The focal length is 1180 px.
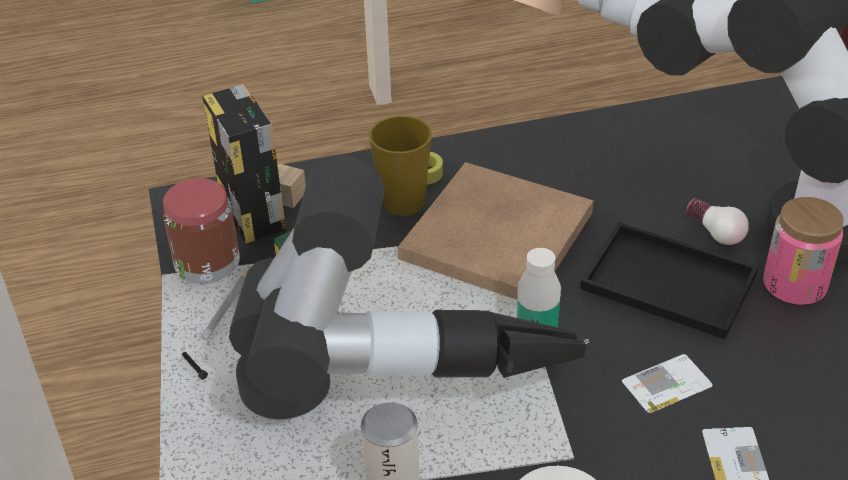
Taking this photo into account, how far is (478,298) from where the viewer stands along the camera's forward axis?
1407mm

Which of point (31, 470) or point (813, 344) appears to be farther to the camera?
point (31, 470)

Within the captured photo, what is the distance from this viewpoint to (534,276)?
1251 mm

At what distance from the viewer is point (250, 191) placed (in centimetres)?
144.6

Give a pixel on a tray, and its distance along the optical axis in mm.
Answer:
[670, 279], 1423 mm

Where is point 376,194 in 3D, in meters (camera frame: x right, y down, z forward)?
(-0.045, -0.043, 1.130)

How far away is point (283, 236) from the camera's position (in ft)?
4.755

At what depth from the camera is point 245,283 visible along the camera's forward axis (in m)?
1.235

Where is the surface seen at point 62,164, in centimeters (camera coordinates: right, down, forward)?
(-92.5, -19.3, 302.8)

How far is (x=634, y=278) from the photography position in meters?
1.426

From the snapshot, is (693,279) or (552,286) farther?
(693,279)

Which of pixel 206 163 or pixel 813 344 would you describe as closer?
pixel 813 344

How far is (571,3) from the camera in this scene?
3571 mm

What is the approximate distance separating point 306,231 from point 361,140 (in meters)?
1.997

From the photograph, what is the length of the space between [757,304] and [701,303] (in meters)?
0.066

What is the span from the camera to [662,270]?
1436 millimetres

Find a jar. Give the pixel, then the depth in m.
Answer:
[201, 230], 1.376 m

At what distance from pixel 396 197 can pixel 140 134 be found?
1779mm

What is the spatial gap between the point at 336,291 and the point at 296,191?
439mm
